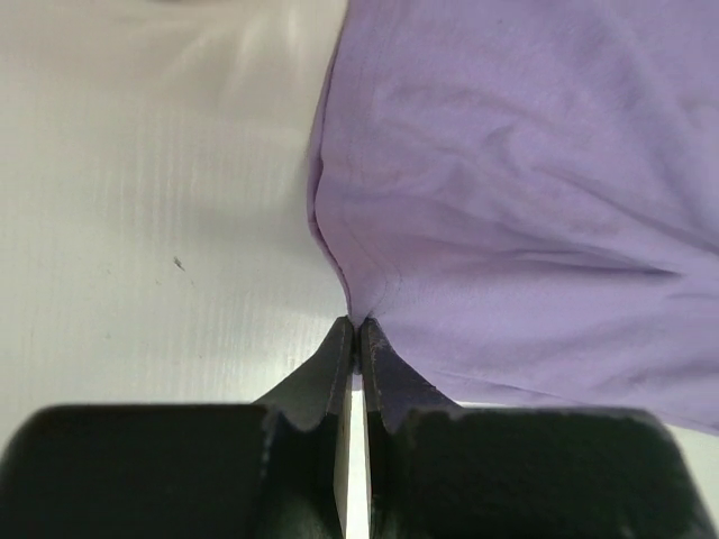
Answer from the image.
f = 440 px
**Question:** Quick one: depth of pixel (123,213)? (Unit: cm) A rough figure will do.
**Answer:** Around 20 cm

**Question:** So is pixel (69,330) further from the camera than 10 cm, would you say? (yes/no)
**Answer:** Yes

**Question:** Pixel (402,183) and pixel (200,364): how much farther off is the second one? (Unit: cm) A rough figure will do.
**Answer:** Around 4 cm

